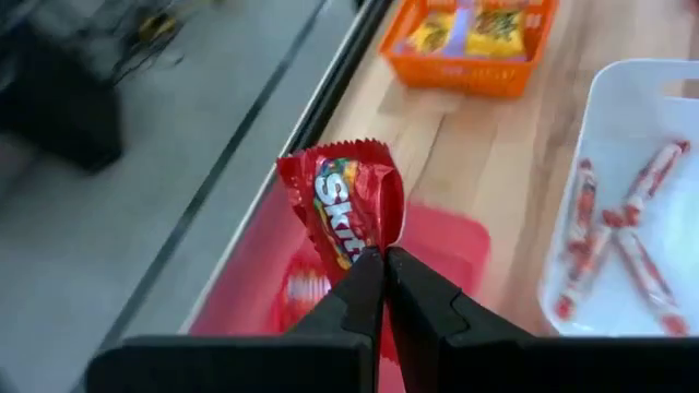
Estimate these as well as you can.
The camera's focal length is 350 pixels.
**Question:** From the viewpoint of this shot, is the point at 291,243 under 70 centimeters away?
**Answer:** Yes.

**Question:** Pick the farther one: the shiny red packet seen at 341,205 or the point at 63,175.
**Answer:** The point at 63,175.

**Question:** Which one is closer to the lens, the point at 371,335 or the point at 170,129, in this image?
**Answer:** The point at 371,335.

